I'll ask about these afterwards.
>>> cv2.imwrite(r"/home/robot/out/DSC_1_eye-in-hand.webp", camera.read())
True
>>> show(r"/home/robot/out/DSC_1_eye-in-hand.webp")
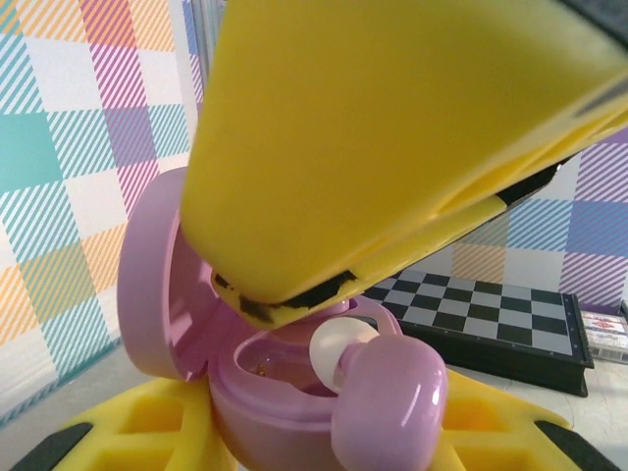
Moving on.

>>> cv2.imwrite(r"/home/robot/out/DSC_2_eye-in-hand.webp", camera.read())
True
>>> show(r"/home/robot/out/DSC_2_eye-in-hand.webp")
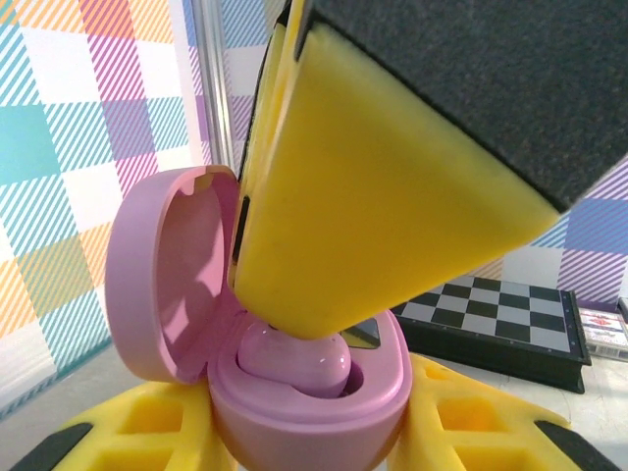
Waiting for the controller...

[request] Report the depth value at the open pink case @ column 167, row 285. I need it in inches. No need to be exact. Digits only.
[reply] 3
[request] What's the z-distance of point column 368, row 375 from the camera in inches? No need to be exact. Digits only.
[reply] 3
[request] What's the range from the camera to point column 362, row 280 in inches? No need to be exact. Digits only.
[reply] 2
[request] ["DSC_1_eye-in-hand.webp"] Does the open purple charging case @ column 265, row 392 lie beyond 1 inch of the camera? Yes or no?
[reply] Yes
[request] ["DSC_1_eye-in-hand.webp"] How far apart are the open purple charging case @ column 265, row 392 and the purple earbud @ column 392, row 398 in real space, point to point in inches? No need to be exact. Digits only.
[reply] 1
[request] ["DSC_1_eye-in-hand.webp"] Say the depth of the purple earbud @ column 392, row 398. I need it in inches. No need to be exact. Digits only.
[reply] 2
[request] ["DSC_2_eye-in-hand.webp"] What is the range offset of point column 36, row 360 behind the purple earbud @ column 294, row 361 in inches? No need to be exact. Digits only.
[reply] 17
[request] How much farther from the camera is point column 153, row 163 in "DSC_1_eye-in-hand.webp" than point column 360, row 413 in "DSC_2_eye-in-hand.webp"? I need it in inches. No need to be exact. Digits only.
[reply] 24
